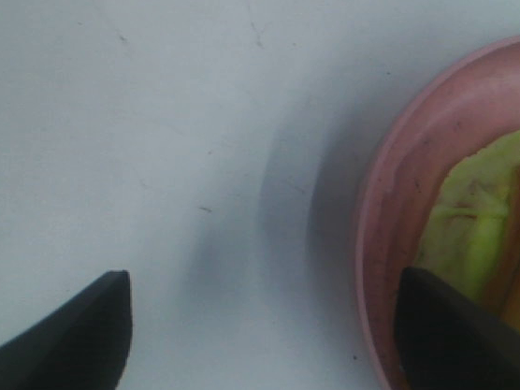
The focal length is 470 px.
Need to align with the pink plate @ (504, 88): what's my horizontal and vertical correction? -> right: 4.6 inches / up: 1.3 inches
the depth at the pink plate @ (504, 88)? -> 8.8 inches
